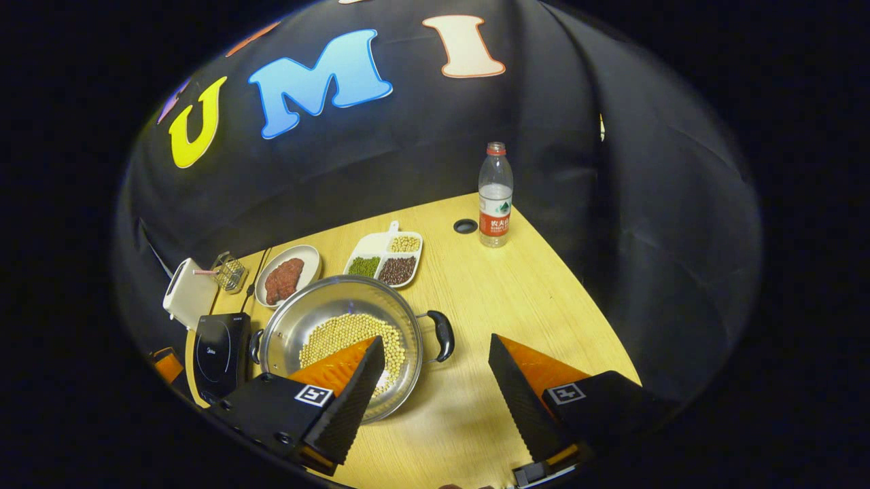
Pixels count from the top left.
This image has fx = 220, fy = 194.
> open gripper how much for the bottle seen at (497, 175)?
Around 58 mm across.
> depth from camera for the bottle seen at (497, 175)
Somewhere near 331 mm.
